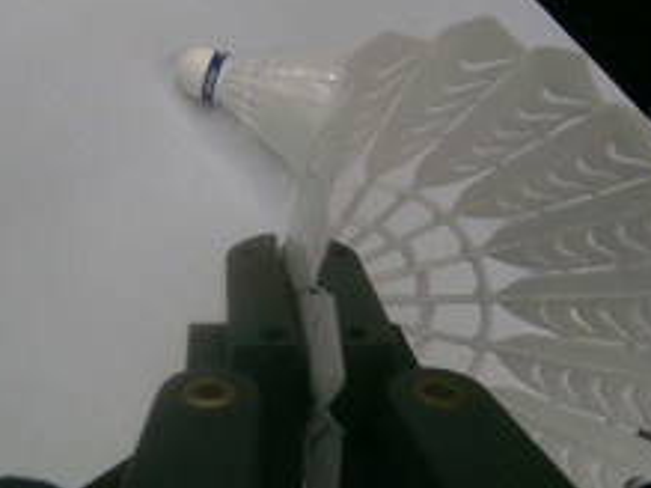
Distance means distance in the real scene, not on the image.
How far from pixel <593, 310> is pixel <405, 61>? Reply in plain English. The direct distance between pixel <405, 61> and pixel <593, 310> works out to 0.085 metres.
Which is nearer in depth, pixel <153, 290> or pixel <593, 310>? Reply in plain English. Comparing how far pixel <153, 290> and pixel <593, 310> are from the camera, the nearer is pixel <593, 310>.
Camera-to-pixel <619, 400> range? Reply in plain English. The camera is separated from pixel <619, 400> by 0.165 metres.
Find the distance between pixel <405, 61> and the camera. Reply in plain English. Relative to the camera, pixel <405, 61> sits at a depth of 0.131 metres.
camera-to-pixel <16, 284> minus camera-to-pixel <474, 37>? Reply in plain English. Pixel <16, 284> is farther from the camera than pixel <474, 37> by 0.115 metres.
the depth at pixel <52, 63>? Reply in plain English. The distance from the camera to pixel <52, 63> is 0.295 metres.
